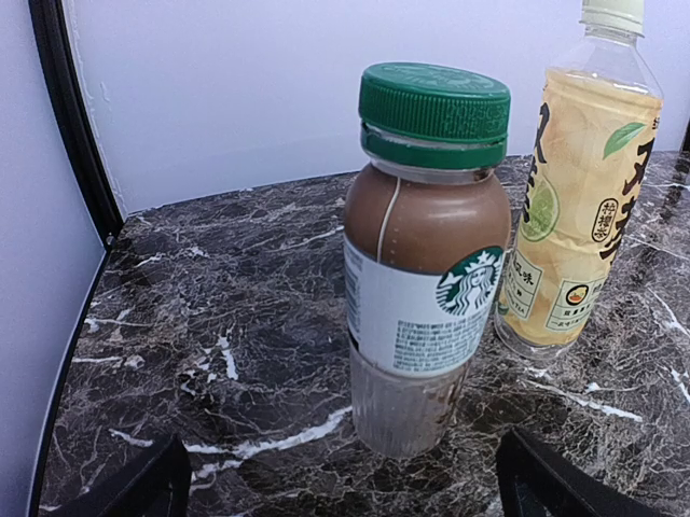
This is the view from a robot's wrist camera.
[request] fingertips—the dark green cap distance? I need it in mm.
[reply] 92 millimeters.
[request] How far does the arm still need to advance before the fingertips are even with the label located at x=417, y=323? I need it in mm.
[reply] 25 millimeters.
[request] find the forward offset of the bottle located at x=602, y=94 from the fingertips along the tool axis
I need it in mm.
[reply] 70 millimeters.
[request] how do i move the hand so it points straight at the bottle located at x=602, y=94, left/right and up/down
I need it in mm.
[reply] 107 millimeters right / 103 millimeters up.
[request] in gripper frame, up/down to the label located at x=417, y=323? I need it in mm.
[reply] 28 millimeters up.
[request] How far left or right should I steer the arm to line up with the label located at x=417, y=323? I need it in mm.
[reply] 21 millimeters right.
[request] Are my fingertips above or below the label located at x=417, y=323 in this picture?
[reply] Below.
